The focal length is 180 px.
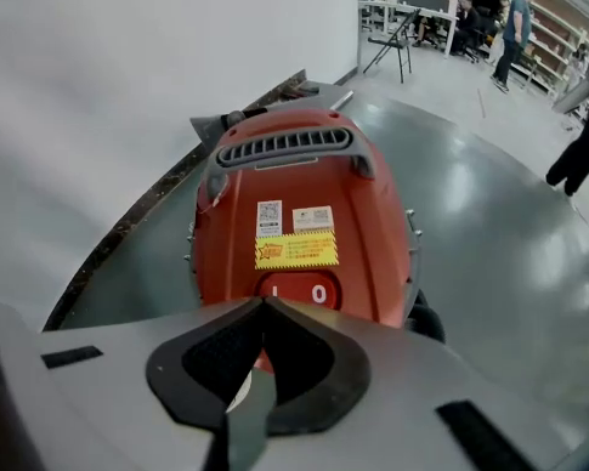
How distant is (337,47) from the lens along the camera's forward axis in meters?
1.06

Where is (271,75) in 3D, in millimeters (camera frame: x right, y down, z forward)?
(-107, -908, 809)

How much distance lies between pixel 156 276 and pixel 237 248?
0.66 m

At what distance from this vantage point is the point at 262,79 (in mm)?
786

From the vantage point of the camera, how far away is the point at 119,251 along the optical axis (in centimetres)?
62.3

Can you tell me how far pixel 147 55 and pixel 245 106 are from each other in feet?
1.83

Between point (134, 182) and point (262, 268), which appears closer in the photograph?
point (262, 268)

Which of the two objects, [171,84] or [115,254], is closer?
[171,84]

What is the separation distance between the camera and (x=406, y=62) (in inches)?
63.47

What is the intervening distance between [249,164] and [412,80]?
8.129 feet

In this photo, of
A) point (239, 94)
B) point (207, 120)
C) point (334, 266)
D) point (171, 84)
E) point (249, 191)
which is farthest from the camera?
point (239, 94)

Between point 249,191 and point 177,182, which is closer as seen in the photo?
point 249,191

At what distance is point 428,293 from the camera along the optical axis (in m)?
0.47

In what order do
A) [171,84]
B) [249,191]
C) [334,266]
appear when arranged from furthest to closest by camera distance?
[171,84], [249,191], [334,266]

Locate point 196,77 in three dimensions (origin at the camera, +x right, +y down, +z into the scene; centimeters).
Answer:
(-39.7, -65.5, 52.3)

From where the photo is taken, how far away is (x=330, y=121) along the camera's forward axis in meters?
0.17

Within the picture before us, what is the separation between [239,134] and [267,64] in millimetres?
987

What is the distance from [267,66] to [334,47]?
821 millimetres

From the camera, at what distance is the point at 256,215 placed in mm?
148

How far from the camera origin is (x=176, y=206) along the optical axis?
69.8 centimetres

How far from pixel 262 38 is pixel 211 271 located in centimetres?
113.0

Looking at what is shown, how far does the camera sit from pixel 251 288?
0.13 m

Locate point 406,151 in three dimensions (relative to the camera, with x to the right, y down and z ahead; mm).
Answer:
(476, -333, 668)
